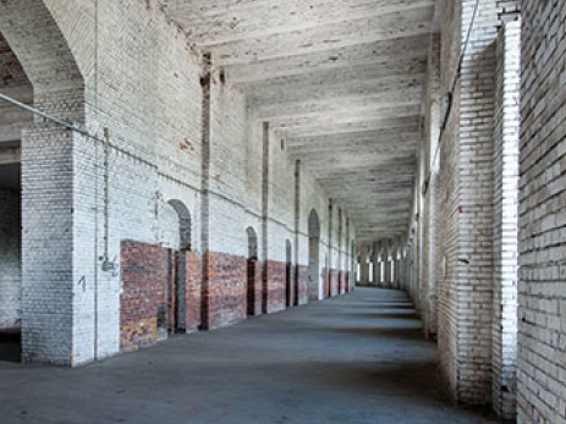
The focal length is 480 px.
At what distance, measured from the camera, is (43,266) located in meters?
6.63

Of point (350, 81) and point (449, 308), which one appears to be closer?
point (449, 308)

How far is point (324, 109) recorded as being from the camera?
15.4m

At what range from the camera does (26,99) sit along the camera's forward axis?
808cm

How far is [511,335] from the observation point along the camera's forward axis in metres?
4.84

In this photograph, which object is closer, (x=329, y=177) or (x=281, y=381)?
(x=281, y=381)

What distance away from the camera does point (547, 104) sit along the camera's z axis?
2505mm

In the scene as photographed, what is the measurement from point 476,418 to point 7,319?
10261 millimetres

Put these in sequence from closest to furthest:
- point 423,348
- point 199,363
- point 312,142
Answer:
point 199,363
point 423,348
point 312,142

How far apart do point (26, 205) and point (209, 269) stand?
5.04 m

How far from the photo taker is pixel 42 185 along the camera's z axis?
6764mm

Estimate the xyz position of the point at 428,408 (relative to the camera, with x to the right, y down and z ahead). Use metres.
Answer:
(1.47, 2.03, 5.07)

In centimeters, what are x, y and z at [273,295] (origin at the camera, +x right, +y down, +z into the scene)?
(-37, 279, 1602)

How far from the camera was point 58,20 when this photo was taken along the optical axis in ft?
20.9

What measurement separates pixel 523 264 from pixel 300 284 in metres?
17.5

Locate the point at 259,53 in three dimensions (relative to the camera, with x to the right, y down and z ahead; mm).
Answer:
(-600, -3711, 11683)

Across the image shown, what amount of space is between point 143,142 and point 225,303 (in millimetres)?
5201

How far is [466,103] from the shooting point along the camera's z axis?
5485 mm

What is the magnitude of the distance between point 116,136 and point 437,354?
6.36m

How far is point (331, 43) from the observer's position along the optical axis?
446 inches

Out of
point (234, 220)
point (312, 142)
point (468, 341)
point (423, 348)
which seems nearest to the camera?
point (468, 341)

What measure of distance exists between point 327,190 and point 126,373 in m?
21.3

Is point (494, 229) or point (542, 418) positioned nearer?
point (542, 418)
